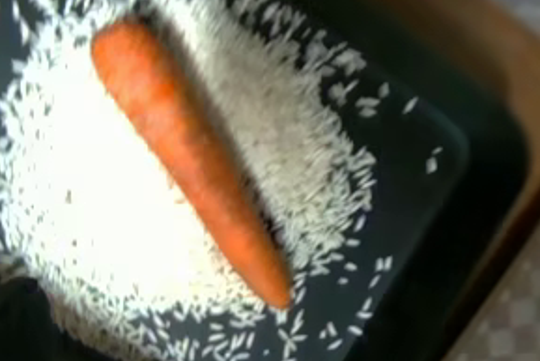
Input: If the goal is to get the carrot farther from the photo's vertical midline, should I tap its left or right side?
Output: Right.
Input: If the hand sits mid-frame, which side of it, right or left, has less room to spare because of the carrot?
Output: Left.
